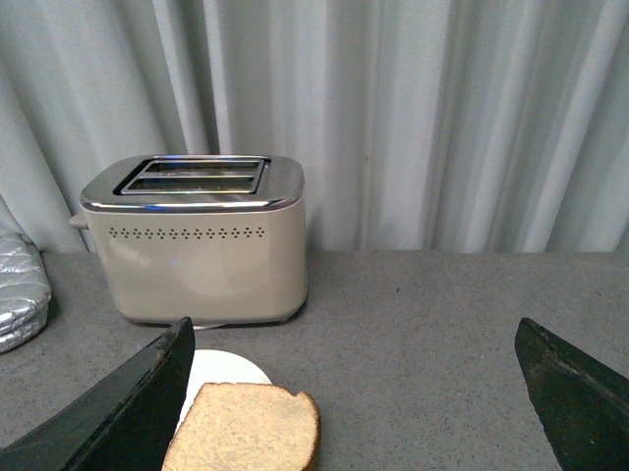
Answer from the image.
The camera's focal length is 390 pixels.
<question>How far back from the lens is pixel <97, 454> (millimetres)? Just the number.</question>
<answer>62</answer>
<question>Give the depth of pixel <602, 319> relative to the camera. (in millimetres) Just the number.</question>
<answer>513</answer>
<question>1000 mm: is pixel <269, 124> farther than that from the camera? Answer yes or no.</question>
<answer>No</answer>
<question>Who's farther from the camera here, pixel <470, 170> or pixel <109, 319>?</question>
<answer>pixel <470, 170></answer>
